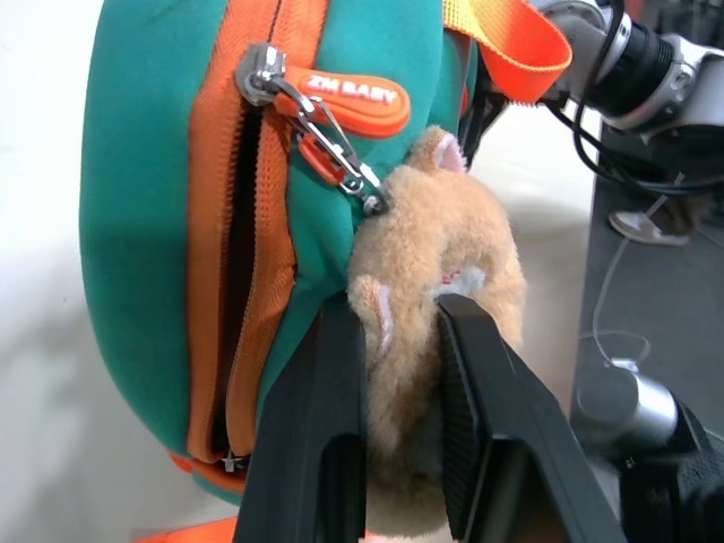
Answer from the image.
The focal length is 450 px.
<question>Estimate the distance between the camera and point [457, 329]. [m]</question>
<answer>0.077 m</answer>
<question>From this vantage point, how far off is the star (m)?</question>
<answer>I can't spot any star.</answer>
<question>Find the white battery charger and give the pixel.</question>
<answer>I can't see the white battery charger here.</answer>
<question>Locate the tan plush cat and estimate the distance from the camera (m).</question>
<answer>[434, 260], 0.085 m</answer>
